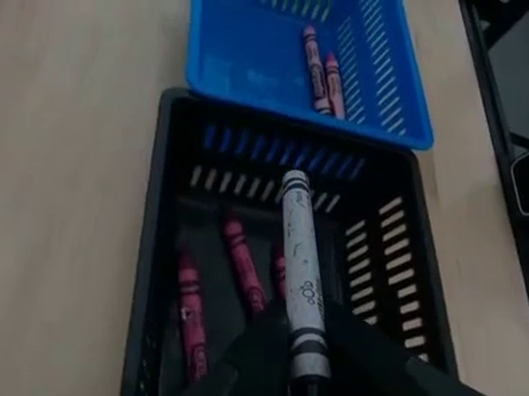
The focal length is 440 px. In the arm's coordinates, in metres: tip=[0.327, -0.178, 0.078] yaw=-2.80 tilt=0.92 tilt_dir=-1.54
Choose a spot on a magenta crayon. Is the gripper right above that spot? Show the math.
Magenta crayon: pixel (188, 273)
Where the gripper would land: (217, 384)
Error right in the image ≈ -0.019 m
Error up in the image ≈ 0.042 m
Image right, in the arm's axes = (cos(yaw), sin(yaw)) = (cos(-2.80), sin(-2.80)) = (-0.942, -0.335)
Image up, in the arm's axes = (-sin(yaw), cos(yaw)) = (0.335, -0.942)
Move = error right × image right + error up × image up = -0.019 × (-0.942, -0.335) + 0.042 × (0.335, -0.942) = (0.032, -0.033) m
Goal = tip + move = (0.327, -0.178) + (0.032, -0.033) = (0.359, -0.211) m
Distance to move = √(0.032² + (-0.033)²) = 0.046 m
Lined up (within 0.02 m)? 0.046 ≥ 0.02, so no
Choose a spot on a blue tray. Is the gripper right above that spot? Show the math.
Blue tray: pixel (247, 68)
Where the gripper would land: (217, 384)
Error right in the image ≈ 0.003 m
Error up in the image ≈ 0.176 m
Image right, in the arm's axes = (cos(yaw), sin(yaw)) = (cos(-2.80), sin(-2.80)) = (-0.942, -0.335)
Image up, in the arm's axes = (-sin(yaw), cos(yaw)) = (0.335, -0.942)
Move = error right × image right + error up × image up = 0.003 × (-0.942, -0.335) + 0.176 × (0.335, -0.942) = (0.056, -0.167) m
Goal = tip + move = (0.327, -0.178) + (0.056, -0.167) = (0.383, -0.345) m
Distance to move = √(0.056² + (-0.167)²) = 0.176 m
Lined up (within 0.02 m)? 0.176 ≥ 0.02, so no
